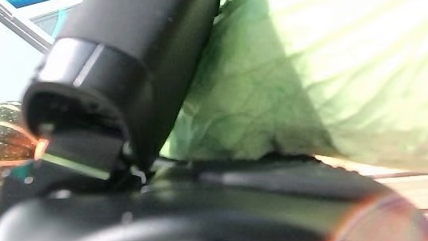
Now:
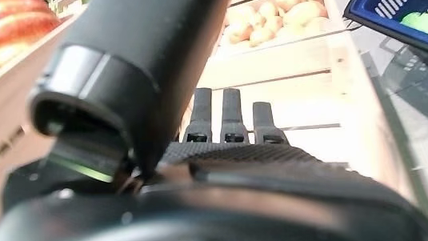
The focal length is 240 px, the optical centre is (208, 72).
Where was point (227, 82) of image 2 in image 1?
hidden
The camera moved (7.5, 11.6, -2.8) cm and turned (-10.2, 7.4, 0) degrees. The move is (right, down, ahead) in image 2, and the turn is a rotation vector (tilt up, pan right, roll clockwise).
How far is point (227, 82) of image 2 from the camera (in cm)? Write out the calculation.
Match in image 1: hidden, so can't triangulate
Depth by eye ≈ 50.1 cm
